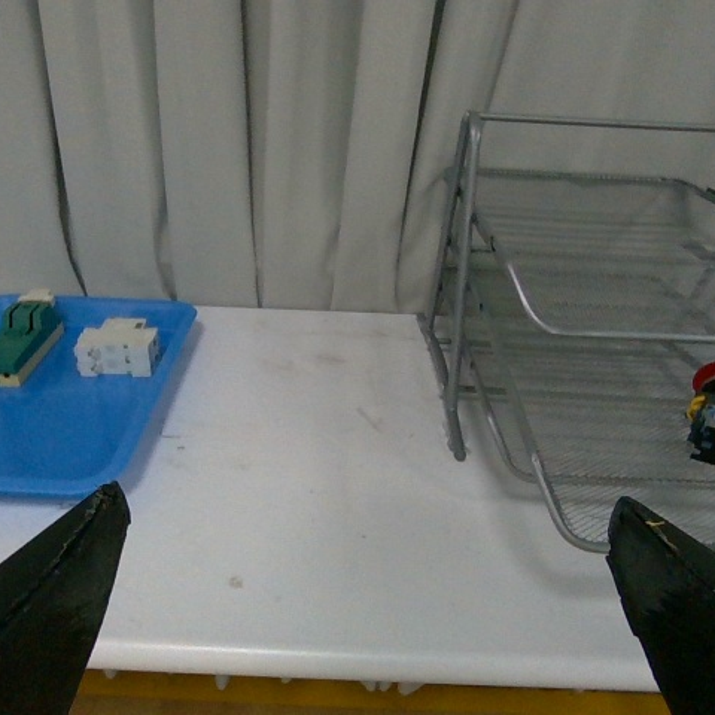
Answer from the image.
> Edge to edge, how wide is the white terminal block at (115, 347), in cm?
approx. 8.3 cm
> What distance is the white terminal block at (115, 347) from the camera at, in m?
approx. 0.603 m
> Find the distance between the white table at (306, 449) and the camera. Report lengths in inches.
approx. 20.5 in
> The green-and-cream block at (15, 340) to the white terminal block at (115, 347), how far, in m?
approx. 0.111 m
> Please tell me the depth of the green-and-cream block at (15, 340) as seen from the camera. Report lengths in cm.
approx. 61.8 cm
